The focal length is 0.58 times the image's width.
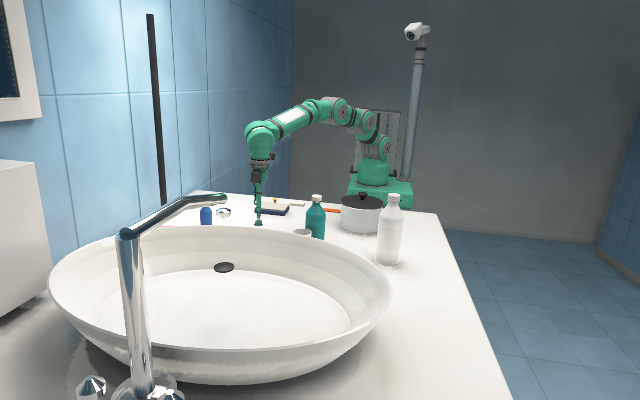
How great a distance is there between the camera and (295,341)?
0.785 metres

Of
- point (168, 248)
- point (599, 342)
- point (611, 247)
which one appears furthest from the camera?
point (611, 247)

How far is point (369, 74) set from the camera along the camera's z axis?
3.652m

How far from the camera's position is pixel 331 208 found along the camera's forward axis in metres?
1.659

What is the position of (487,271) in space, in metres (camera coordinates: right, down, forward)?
(1.378, 0.588, 3.105)

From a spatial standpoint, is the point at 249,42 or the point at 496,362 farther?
the point at 249,42

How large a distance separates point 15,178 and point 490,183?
3793mm

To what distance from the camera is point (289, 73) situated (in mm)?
3384

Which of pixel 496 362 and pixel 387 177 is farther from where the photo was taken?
pixel 387 177

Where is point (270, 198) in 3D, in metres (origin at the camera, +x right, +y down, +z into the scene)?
(-0.229, -0.007, 1.750)

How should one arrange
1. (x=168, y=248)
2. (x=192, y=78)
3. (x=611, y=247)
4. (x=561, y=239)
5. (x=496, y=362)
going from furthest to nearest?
(x=561, y=239), (x=611, y=247), (x=192, y=78), (x=168, y=248), (x=496, y=362)

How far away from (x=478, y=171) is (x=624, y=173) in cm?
116.6

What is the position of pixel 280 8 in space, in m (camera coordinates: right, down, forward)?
(-0.304, -1.476, 2.909)

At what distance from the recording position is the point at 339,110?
143.9 centimetres

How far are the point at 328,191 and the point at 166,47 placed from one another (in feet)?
8.997

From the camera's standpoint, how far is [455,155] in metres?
3.745

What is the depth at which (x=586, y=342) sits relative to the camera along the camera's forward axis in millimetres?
2282

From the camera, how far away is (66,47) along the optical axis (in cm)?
99.8

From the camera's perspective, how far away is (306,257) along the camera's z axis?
101.9 cm

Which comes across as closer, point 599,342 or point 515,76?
point 599,342

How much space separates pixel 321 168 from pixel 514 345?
242.0 cm

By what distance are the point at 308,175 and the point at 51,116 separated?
3124 millimetres

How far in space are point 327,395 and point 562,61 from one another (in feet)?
12.442
